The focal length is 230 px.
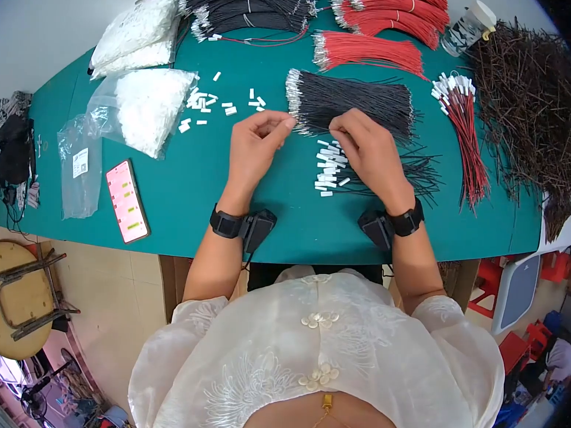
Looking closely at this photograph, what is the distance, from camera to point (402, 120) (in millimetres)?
333

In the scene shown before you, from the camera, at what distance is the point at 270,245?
38.7 cm

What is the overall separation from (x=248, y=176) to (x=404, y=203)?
0.21 metres

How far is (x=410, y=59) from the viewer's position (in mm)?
318

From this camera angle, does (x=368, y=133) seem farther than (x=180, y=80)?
No

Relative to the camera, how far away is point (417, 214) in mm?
282

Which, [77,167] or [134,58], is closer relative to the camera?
[134,58]

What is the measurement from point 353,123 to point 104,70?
0.54 metres

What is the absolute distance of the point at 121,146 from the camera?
0.37 meters

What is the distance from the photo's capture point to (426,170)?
352 millimetres

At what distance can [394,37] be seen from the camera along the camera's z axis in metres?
0.32

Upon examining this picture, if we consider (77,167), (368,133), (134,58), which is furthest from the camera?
(77,167)

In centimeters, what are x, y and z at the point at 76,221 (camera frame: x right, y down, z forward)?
(-49.4, 1.6, 36.6)

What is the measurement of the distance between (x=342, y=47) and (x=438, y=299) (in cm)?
45.1

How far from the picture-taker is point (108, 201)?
367 mm

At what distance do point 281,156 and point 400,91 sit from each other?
0.25 meters

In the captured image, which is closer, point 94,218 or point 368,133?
point 368,133

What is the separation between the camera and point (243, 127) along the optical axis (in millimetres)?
276

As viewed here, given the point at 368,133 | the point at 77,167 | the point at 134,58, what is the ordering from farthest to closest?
the point at 77,167
the point at 134,58
the point at 368,133

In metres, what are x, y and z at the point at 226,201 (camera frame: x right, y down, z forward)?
(-0.080, -0.017, 0.299)

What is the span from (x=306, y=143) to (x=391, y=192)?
15.9cm

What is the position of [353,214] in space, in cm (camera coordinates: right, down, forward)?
(11.3, 0.0, 36.7)

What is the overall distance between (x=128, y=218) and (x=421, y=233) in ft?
1.69
